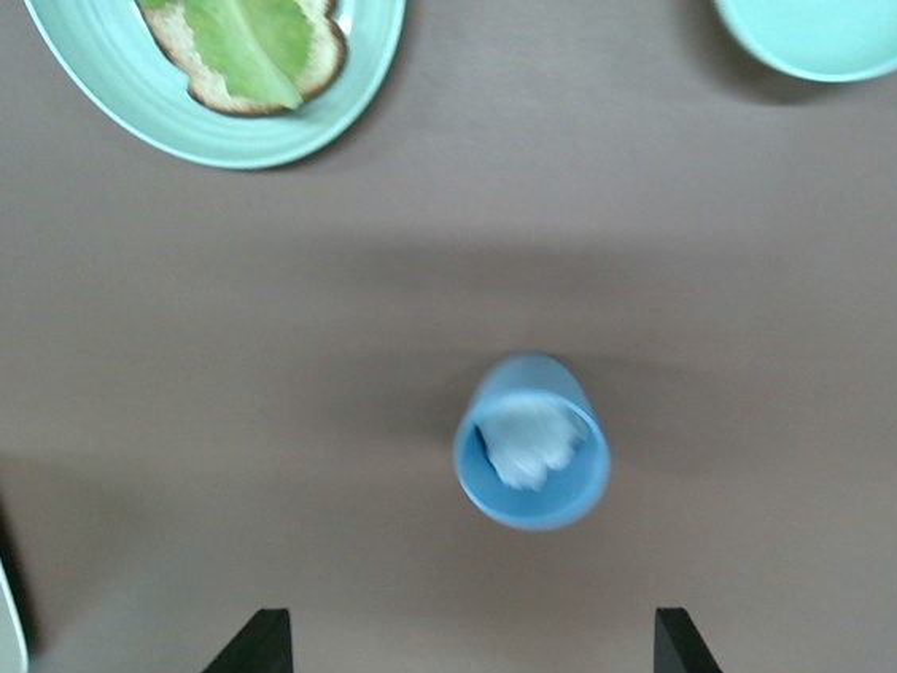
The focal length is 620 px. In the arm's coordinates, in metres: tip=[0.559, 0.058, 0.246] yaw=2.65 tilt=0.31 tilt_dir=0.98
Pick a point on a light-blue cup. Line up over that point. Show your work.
Light-blue cup: at (528, 374)
Where the gripper would land: (508, 332)
Error right in the picture ~ 0.013 m
Error up in the picture ~ -0.008 m
Picture right, in the arm's axes = (cos(yaw), sin(yaw)) = (cos(2.65), sin(2.65)) = (-0.882, 0.472)
Picture up, in the arm's axes = (-sin(yaw), cos(yaw)) = (-0.472, -0.882)
Move = error right * picture right + error up * picture up = 0.013 * (-0.882, 0.472) + (-0.008) * (-0.472, -0.882) = (-0.008, 0.013) m
Target = tip + move = (0.559, 0.058) + (-0.008, 0.013) = (0.551, 0.071) m
Length of the move = sqrt((-0.008)**2 + 0.013**2) = 0.015 m
Lined up to begin with (within 0.02 m)? 0.015 < 0.02, so yes
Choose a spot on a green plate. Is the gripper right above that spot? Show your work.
Green plate: at (100, 40)
Where the gripper would land: (508, 332)
Error right in the picture ~ -0.218 m
Error up in the picture ~ 0.170 m
Picture right, in the arm's axes = (cos(yaw), sin(yaw)) = (cos(2.65), sin(2.65)) = (-0.882, 0.472)
Picture up, in the arm's axes = (-sin(yaw), cos(yaw)) = (-0.472, -0.882)
Move = error right * picture right + error up * picture up = -0.218 * (-0.882, 0.472) + 0.170 * (-0.472, -0.882) = (0.112, -0.253) m
Target = tip + move = (0.559, 0.058) + (0.112, -0.253) = (0.671, -0.195) m
Length of the move = sqrt(0.112**2 + (-0.253)**2) = 0.277 m
Lined up (within 0.02 m)? 0.277 >= 0.02, so no
